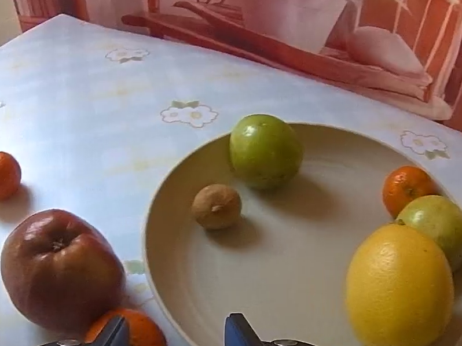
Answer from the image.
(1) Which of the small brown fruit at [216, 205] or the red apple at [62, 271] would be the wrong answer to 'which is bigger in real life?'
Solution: The small brown fruit.
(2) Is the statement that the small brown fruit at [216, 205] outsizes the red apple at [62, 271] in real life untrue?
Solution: Yes.
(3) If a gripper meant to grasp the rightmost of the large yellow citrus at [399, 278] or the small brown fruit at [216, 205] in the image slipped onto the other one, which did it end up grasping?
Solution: The small brown fruit.
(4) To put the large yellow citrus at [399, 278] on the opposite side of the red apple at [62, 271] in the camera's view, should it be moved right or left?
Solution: Left.
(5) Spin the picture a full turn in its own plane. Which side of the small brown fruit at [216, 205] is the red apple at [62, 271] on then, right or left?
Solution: Left.
